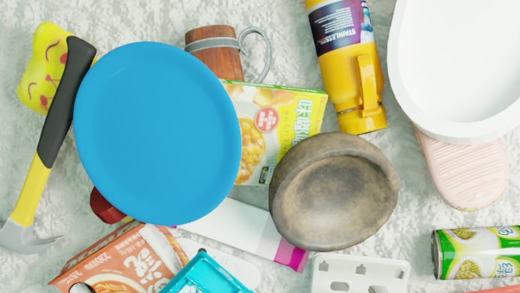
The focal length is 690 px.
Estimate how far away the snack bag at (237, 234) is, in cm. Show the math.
Edge pixels: (179, 225), (303, 271)
Real span ≈ 18.1 cm
Apparent span = sqrt((303 - 179)^2 + (271 - 225)^2) = 132 px
Depth = focal length * real span / apparent span = 690 * 18.1 / 132 = 94.6 cm
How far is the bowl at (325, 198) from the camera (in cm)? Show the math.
Edge pixels: (268, 189), (399, 189)
Real span ≈ 16.4 cm
Apparent span = 399 - 268 = 131 px
Depth = focal length * real span / apparent span = 690 * 16.4 / 131 = 86.4 cm
